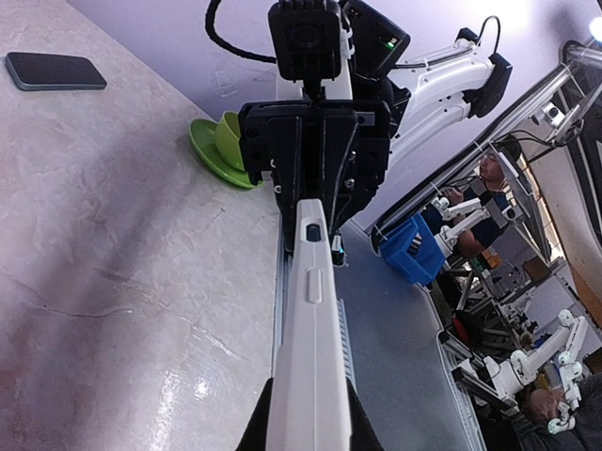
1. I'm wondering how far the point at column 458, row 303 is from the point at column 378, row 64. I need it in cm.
Roughly 396.3 centimetres.
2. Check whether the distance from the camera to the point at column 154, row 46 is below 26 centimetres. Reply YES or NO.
NO.
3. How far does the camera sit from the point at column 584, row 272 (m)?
Roughly 3.318 metres.
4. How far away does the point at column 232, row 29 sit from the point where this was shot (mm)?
Roughly 565 millimetres.
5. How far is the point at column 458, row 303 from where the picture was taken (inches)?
Roughly 142.3 inches.
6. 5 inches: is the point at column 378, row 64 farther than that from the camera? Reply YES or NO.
YES.
